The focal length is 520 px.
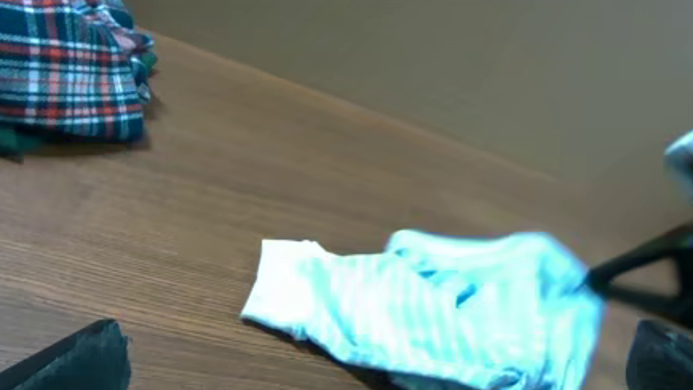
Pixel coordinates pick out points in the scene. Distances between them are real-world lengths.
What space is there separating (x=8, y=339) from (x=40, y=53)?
0.587ft

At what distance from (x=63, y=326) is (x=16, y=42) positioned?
17.9 centimetres

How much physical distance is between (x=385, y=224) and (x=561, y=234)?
0.239 metres

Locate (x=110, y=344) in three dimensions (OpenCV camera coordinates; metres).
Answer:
(-0.041, 0.026, 0.094)

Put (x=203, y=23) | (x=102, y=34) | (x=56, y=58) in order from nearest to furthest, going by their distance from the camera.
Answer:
(x=56, y=58) → (x=102, y=34) → (x=203, y=23)

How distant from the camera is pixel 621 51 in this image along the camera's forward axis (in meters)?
0.591

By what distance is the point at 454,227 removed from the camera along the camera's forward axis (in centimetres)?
49.3

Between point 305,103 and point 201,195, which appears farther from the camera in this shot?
point 305,103

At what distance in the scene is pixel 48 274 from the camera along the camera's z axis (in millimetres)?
292

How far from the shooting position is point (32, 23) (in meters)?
0.334

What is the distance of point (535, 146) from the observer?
2.200 ft

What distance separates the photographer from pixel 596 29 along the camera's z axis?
0.574 metres

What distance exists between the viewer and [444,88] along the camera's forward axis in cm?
62.0

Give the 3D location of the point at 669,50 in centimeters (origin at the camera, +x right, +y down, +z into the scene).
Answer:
(39.2, -17.4, 58.9)

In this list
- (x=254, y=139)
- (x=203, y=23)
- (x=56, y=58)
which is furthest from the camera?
(x=203, y=23)

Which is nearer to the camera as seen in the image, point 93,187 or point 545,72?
point 93,187

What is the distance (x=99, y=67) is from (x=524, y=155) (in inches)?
20.35

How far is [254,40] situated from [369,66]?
0.134 m

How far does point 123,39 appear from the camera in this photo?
415 mm

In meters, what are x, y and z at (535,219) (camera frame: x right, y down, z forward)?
(0.214, 0.028, 0.573)

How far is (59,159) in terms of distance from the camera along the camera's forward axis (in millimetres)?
364

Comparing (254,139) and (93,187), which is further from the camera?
(254,139)

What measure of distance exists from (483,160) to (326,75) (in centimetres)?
22.4
